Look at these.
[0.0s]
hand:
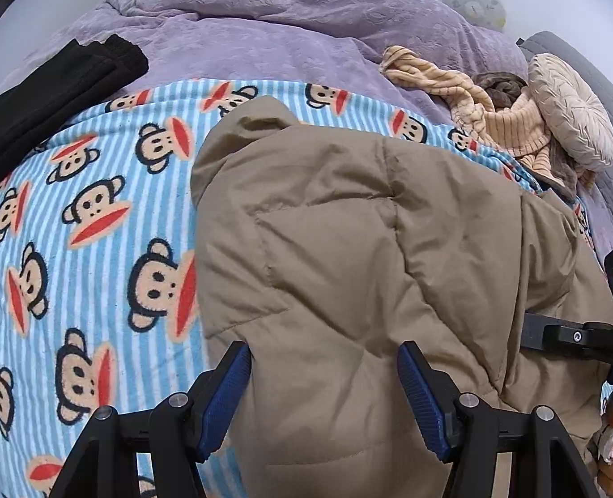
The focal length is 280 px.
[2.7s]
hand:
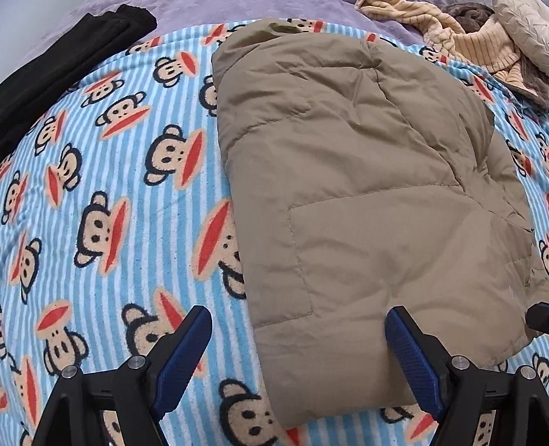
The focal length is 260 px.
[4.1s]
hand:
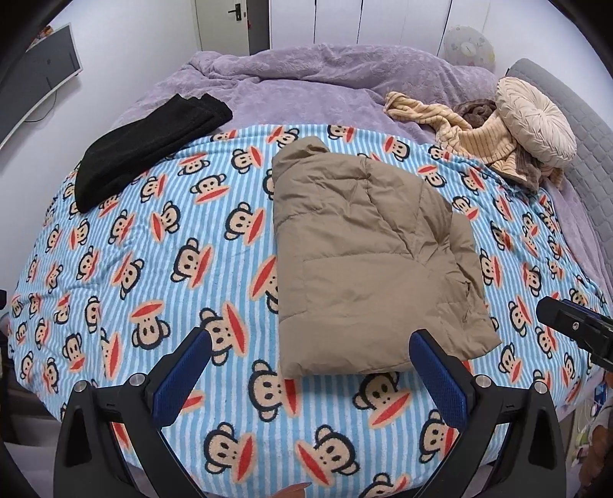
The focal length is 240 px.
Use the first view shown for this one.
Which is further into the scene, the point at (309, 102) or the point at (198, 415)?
Of the point at (309, 102) and the point at (198, 415), the one farther from the camera is the point at (309, 102).
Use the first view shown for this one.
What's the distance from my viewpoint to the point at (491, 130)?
From the lens, the point at (491, 130) is about 49.6 centimetres away.
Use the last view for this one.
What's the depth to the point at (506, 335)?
From where the picture was taken, the point at (506, 335) is about 32.3 centimetres away.
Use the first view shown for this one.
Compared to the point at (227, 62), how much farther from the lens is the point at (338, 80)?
The point at (338, 80) is farther from the camera than the point at (227, 62) by 5.9 centimetres.
